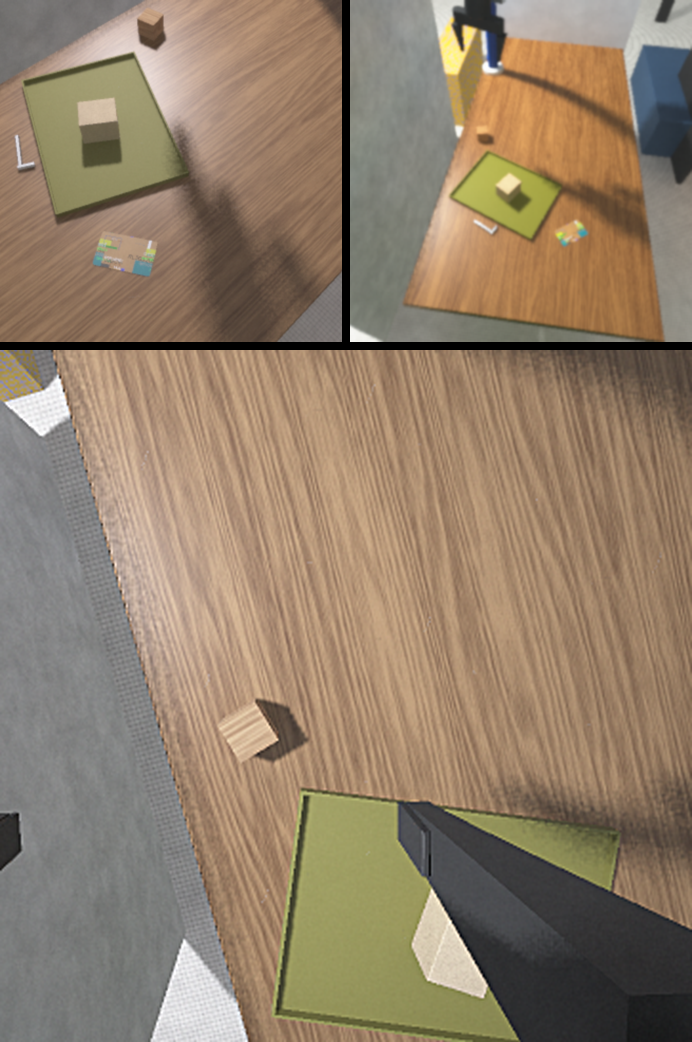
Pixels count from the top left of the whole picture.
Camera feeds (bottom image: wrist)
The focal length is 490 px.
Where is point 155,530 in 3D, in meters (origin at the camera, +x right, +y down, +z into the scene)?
(-0.173, -0.151, 0.419)

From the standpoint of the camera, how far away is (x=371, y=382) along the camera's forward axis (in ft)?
1.427

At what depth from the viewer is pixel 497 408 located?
1.488 feet

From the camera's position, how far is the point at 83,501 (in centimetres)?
113.6

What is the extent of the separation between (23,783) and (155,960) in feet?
1.843

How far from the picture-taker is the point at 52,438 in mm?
1110

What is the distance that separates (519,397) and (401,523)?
149 millimetres

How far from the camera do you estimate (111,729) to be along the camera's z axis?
1.093 metres

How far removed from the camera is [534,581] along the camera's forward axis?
47.4 centimetres

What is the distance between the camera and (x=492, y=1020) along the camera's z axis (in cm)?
50.7

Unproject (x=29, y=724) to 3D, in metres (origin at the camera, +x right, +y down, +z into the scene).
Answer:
(-0.523, 0.047, 0.741)

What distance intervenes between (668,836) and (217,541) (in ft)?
1.625

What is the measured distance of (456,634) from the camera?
1.536 feet
